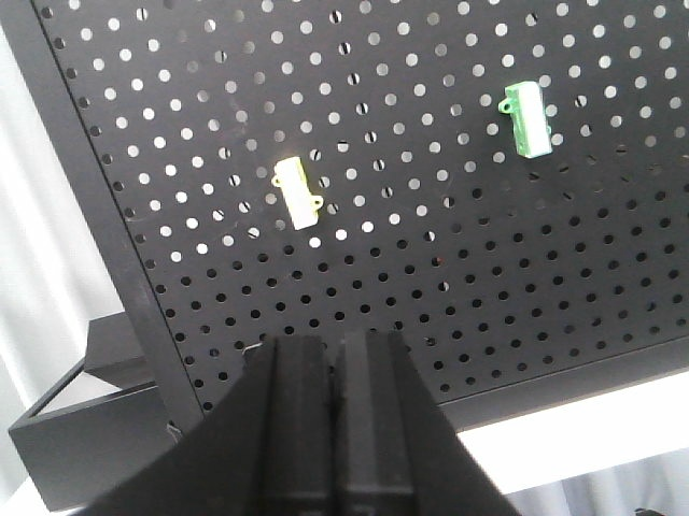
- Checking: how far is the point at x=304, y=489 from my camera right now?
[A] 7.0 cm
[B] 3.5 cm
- [A] 7.0 cm
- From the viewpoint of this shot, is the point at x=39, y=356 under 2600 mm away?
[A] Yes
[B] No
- [A] Yes
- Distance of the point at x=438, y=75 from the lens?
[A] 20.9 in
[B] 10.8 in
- [B] 10.8 in
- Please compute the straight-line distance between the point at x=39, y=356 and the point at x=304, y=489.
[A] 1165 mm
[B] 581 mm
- [A] 1165 mm
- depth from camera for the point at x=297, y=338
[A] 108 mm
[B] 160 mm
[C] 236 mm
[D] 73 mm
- [A] 108 mm
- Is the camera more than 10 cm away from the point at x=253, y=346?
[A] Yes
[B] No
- [A] Yes
